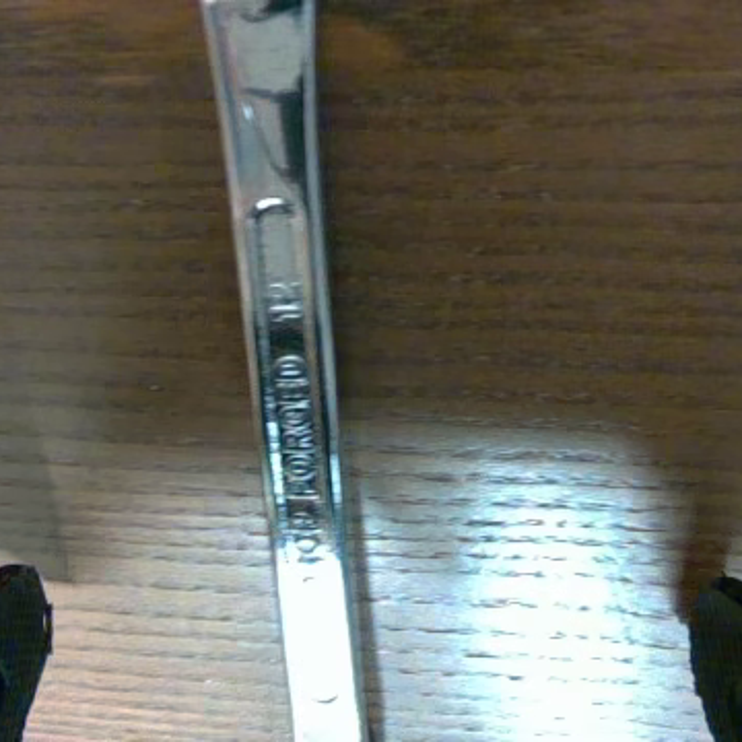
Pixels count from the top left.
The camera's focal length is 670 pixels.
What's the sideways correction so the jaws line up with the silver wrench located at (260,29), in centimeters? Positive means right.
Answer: -1.1
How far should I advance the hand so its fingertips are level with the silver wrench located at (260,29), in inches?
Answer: 0.4
